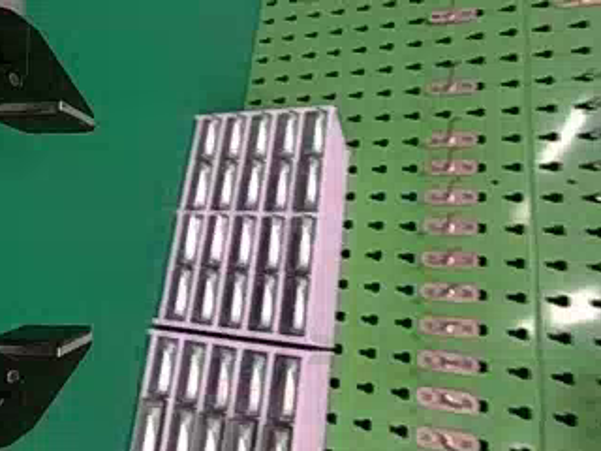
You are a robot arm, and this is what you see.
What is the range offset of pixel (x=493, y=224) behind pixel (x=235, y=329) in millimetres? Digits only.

111

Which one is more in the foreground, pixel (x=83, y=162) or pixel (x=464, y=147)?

pixel (x=83, y=162)

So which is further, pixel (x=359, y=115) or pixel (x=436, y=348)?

pixel (x=359, y=115)

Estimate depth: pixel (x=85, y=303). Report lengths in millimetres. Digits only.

430

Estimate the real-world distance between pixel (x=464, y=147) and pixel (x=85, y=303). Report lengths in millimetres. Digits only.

596

